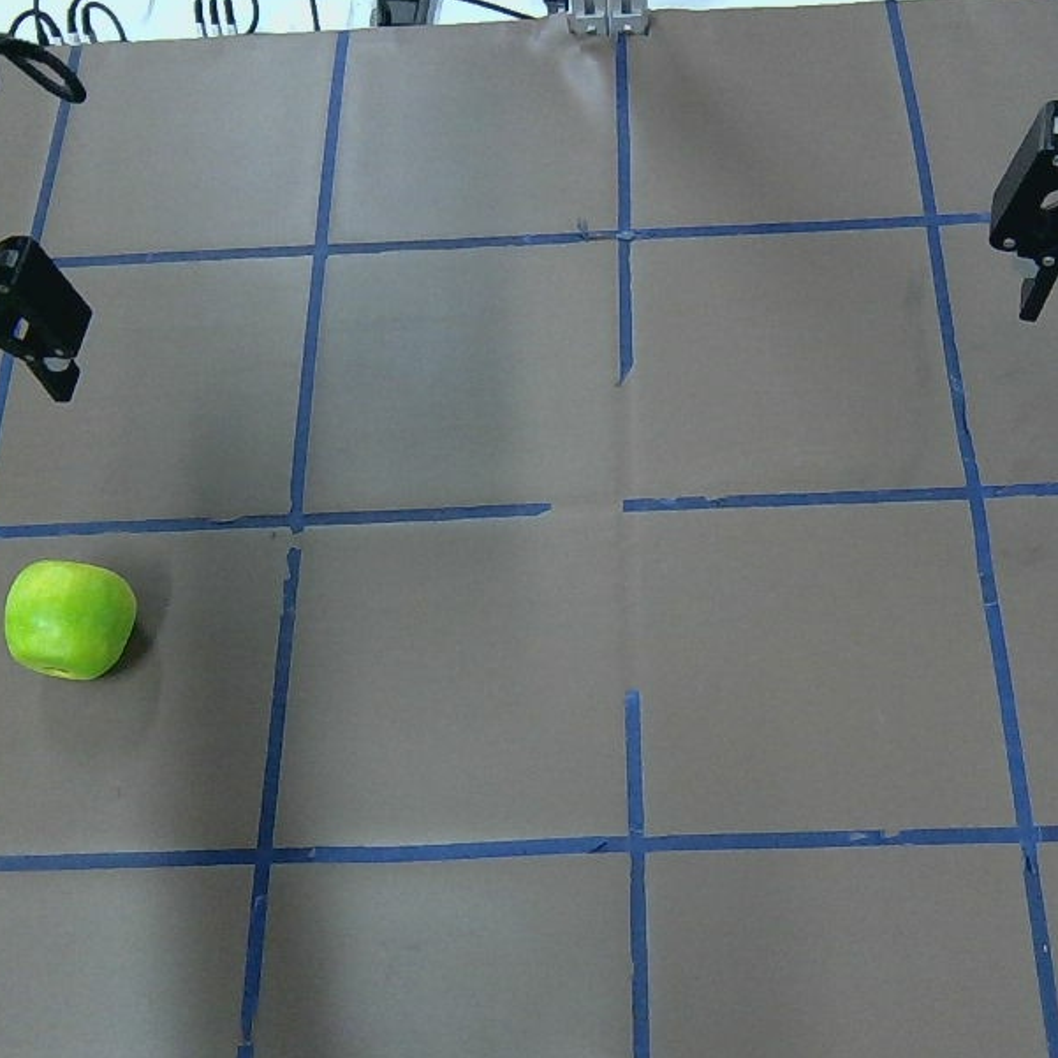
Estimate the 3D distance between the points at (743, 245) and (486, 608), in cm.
35.9
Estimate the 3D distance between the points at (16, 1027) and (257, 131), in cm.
71.1
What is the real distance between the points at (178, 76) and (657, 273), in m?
0.479
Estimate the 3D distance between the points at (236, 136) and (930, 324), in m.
0.598
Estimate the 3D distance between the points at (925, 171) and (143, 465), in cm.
65.4
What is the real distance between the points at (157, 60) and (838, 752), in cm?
83.7
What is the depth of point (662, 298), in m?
0.954
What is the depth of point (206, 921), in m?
0.779
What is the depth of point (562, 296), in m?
0.960
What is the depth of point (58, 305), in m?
0.594
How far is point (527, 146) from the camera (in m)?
1.032
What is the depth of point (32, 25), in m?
1.179
